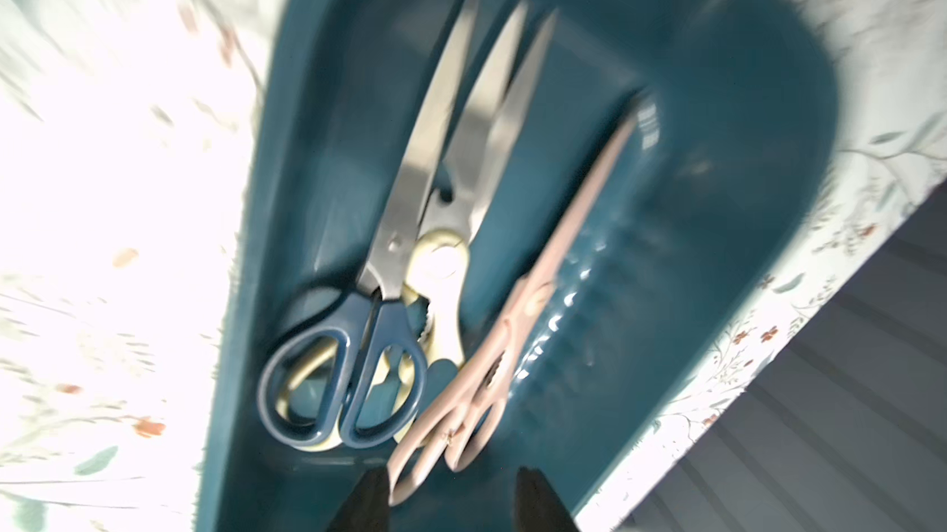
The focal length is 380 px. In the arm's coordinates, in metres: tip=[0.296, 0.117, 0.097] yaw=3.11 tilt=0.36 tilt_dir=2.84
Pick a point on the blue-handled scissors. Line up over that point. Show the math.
Blue-handled scissors: at (395, 234)
Spot straight below the gripper: (401, 314)
Gap right in the picture: about 0.001 m
Gap up in the picture: about 0.030 m
Picture right, in the arm's axes = (cos(yaw), sin(yaw)) = (cos(3.11), sin(3.11)) = (-1.000, 0.032)
Picture up, in the arm's axes = (-sin(yaw), cos(yaw)) = (-0.032, -1.000)
Move = gap right * picture right + gap up * picture up = 0.001 * (-1.000, 0.032) + 0.030 * (-0.032, -1.000) = (-0.002, -0.030) m
Goal = tip + move = (0.296, 0.117) + (-0.002, -0.030) = (0.294, 0.087) m
Distance to move = sqrt((-0.002)^2 + (-0.030)^2) = 0.030 m
Lined up already (within 0.02 m)? 0.030 >= 0.02, so no
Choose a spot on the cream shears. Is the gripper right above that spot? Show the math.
Cream shears: at (441, 260)
Spot straight below the gripper: (401, 314)
Gap right in the picture: about 0.020 m
Gap up in the picture: about 0.016 m
Picture right, in the arm's axes = (cos(yaw), sin(yaw)) = (cos(3.11), sin(3.11)) = (-1.000, 0.032)
Picture up, in the arm's axes = (-sin(yaw), cos(yaw)) = (-0.032, -1.000)
Move = gap right * picture right + gap up * picture up = 0.020 * (-1.000, 0.032) + 0.016 * (-0.032, -1.000) = (-0.021, -0.015) m
Goal = tip + move = (0.296, 0.117) + (-0.021, -0.015) = (0.275, 0.102) m
Distance to move = sqrt((-0.021)^2 + (-0.015)^2) = 0.026 m
Lined up (within 0.02 m)? 0.026 >= 0.02, so no
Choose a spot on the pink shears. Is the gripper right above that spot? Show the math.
Pink shears: at (523, 298)
Spot straight below the gripper: (401, 314)
Gap right in the picture: about 0.057 m
Gap up in the picture: about -0.007 m (measured parallel to the ground, though from here the point appears above the landing spot)
Picture right, in the arm's axes = (cos(yaw), sin(yaw)) = (cos(3.11), sin(3.11)) = (-1.000, 0.032)
Picture up, in the arm's axes = (-sin(yaw), cos(yaw)) = (-0.032, -1.000)
Move = gap right * picture right + gap up * picture up = 0.057 * (-1.000, 0.032) + (-0.007) * (-0.032, -1.000) = (-0.057, 0.009) m
Goal = tip + move = (0.296, 0.117) + (-0.057, 0.009) = (0.239, 0.126) m
Distance to move = sqrt((-0.057)^2 + 0.009^2) = 0.058 m
Lined up (within 0.02 m)? 0.058 >= 0.02, so no
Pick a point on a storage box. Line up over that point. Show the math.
Storage box: at (754, 116)
Spot straight below the gripper: (401, 314)
Gap right in the picture: about 0.117 m
Gap up in the picture: about 0.069 m
Picture right, in the arm's axes = (cos(yaw), sin(yaw)) = (cos(3.11), sin(3.11)) = (-1.000, 0.032)
Picture up, in the arm's axes = (-sin(yaw), cos(yaw)) = (-0.032, -1.000)
Move = gap right * picture right + gap up * picture up = 0.117 * (-1.000, 0.032) + 0.069 * (-0.032, -1.000) = (-0.119, -0.065) m
Goal = tip + move = (0.296, 0.117) + (-0.119, -0.065) = (0.177, 0.052) m
Distance to move = sqrt((-0.119)^2 + (-0.065)^2) = 0.136 m
Lined up already (within 0.02 m)? 0.136 >= 0.02, so no
